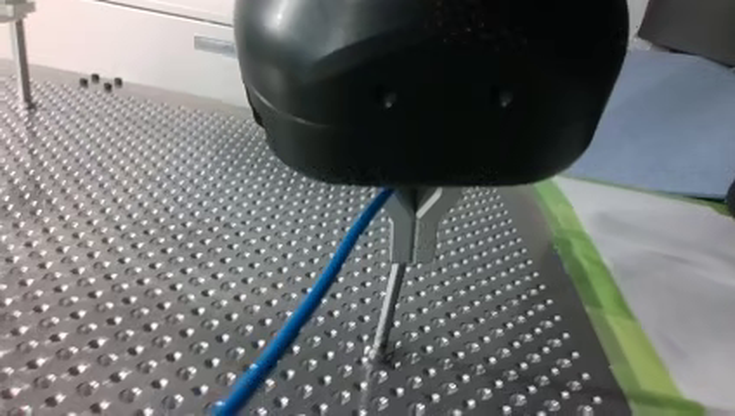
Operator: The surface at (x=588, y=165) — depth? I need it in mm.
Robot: 791 mm
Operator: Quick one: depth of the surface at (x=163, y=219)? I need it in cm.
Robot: 40.4 cm
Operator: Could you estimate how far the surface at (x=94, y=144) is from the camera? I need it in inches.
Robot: 19.8 in
